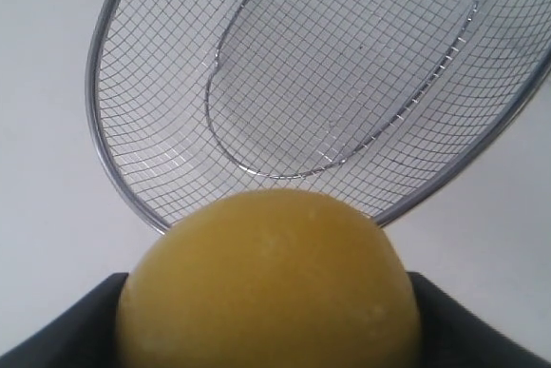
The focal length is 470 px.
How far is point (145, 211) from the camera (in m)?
0.240
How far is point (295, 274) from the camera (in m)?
0.084
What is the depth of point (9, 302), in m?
0.320
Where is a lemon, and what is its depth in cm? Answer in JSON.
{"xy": [267, 316], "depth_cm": 8.1}
